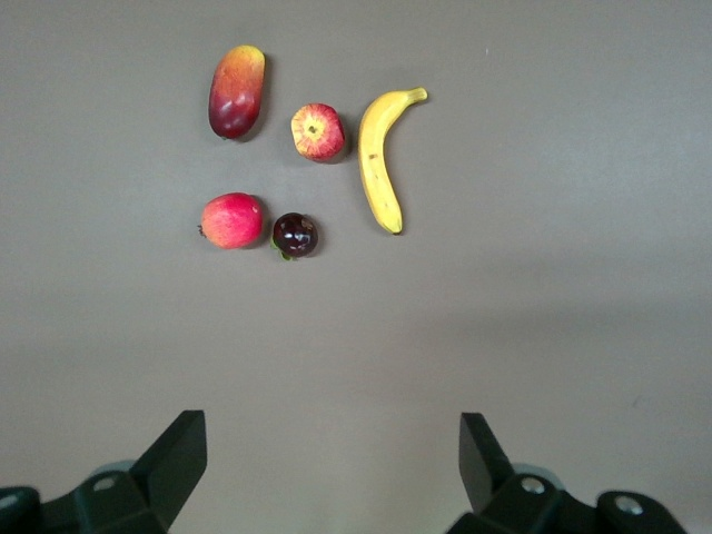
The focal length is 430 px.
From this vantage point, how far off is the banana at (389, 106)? 55.2 cm.
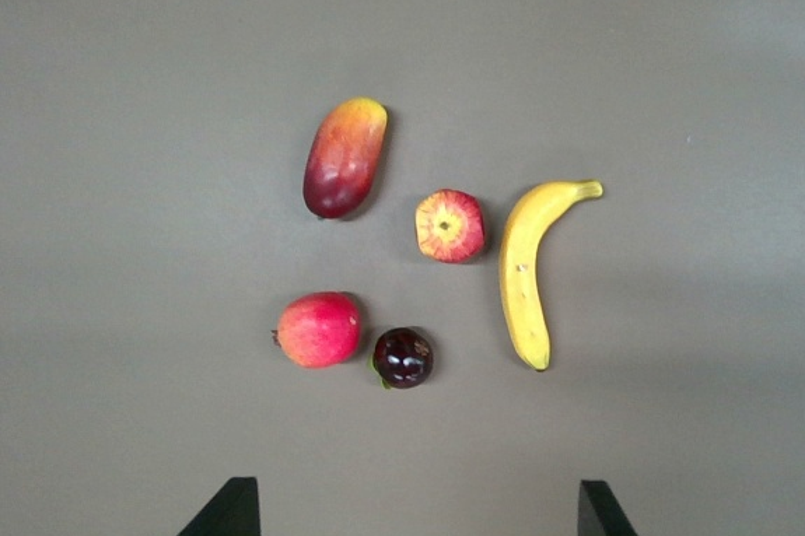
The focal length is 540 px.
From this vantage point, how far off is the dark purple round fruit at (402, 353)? 52.3 cm.
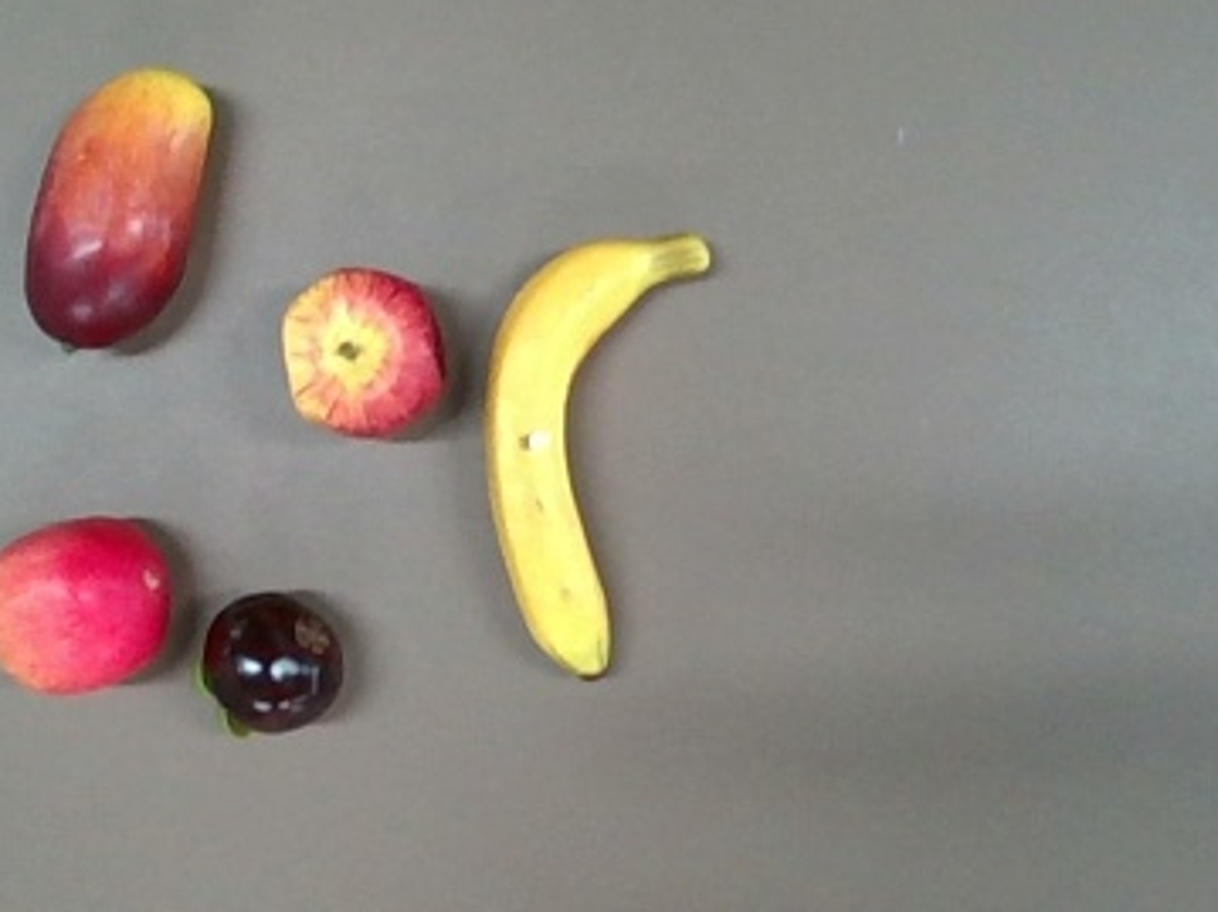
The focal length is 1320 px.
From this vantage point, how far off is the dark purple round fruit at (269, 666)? 54.8 cm.
